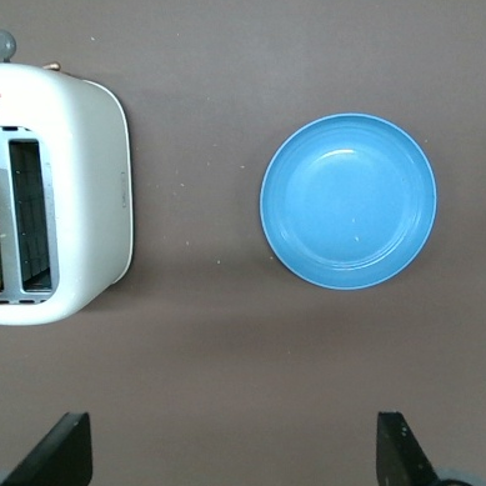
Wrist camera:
<question>Does a 300 mm opening suffice to grasp the blue plate across its width?
(a) Yes
(b) No</question>
<answer>(a)</answer>
<question>Which object lies further away from the lens, the white toaster or the blue plate?
(a) the white toaster
(b) the blue plate</question>
<answer>(b)</answer>
